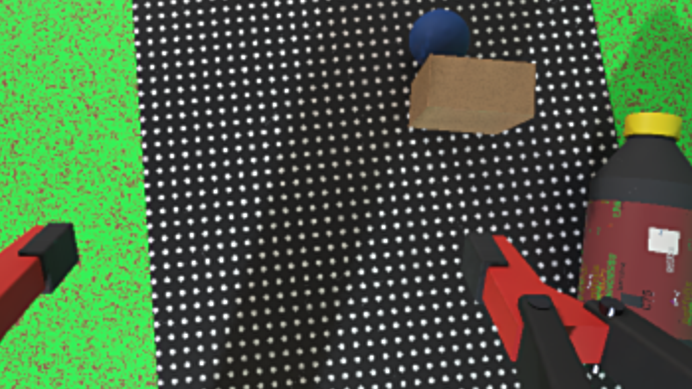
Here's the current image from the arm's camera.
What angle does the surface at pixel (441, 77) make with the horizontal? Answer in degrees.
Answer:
0 degrees
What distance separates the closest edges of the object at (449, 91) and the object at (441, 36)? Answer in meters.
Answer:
0.006m
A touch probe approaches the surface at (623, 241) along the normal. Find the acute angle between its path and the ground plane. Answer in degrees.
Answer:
42 degrees
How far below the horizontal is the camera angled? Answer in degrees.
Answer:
87 degrees
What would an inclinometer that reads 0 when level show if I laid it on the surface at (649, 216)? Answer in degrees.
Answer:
27 degrees
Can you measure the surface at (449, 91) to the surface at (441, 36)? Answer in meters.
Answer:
0.050m
